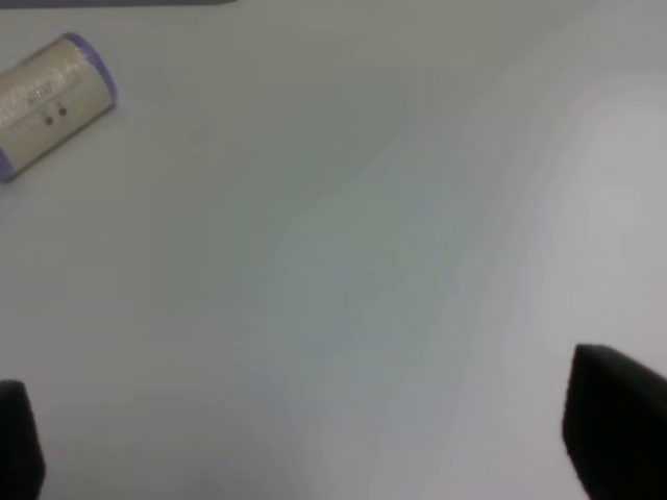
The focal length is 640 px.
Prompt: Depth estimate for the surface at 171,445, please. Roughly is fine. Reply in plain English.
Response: The camera's distance to the surface at 171,445 comes out to 15 in.

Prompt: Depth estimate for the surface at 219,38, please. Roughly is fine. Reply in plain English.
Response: The camera's distance to the surface at 219,38 comes out to 23 in.

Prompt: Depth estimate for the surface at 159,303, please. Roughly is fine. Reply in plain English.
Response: The camera's distance to the surface at 159,303 comes out to 17 in.

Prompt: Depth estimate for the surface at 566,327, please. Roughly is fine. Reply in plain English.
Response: The camera's distance to the surface at 566,327 comes out to 16 in.

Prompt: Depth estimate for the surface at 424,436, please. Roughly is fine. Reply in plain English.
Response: The camera's distance to the surface at 424,436 comes out to 15 in.

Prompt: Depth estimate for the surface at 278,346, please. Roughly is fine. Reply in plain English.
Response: The camera's distance to the surface at 278,346 comes out to 16 in.

